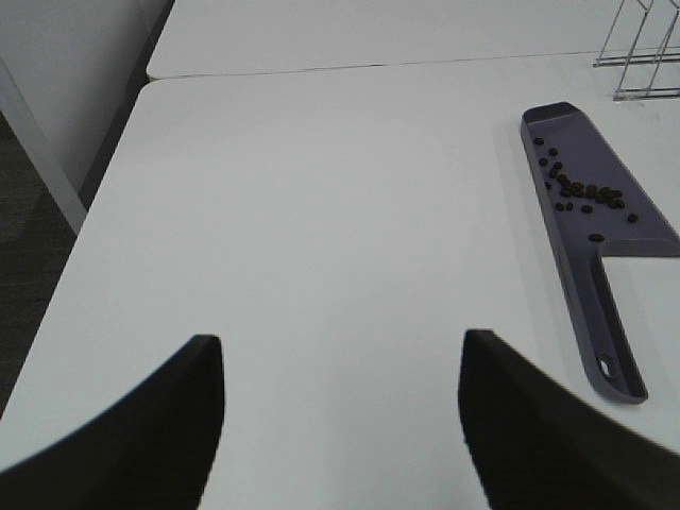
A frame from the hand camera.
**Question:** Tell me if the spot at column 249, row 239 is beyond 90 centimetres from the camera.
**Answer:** No.

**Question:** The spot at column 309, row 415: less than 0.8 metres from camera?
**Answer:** Yes.

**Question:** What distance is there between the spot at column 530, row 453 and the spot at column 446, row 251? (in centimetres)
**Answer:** 36.4 centimetres.

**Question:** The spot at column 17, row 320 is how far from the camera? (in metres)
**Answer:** 1.310 metres.

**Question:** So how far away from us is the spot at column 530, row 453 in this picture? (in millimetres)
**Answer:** 84 millimetres.

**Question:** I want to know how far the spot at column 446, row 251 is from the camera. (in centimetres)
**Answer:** 44.2 centimetres.

